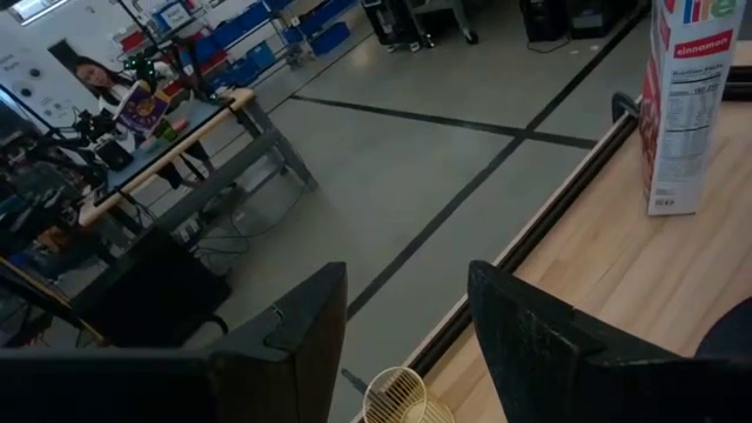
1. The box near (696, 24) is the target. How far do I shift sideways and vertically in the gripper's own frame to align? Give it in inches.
right 11.8 in and up 4.1 in
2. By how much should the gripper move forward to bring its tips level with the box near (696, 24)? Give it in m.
0.314 m
